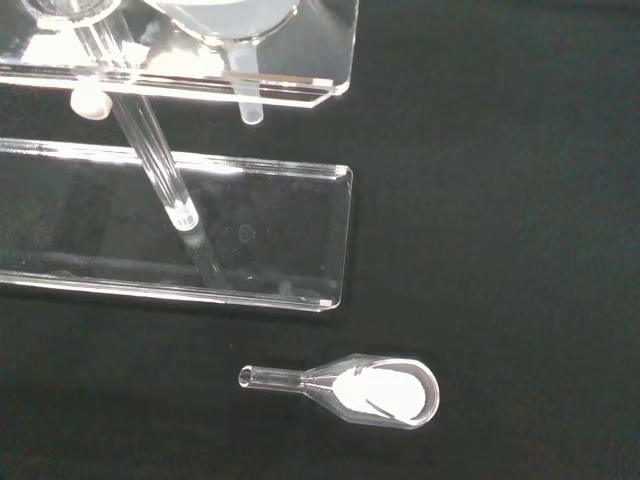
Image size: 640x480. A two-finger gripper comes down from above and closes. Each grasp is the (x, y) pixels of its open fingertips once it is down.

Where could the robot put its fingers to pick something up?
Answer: [[350, 322], [424, 468]]

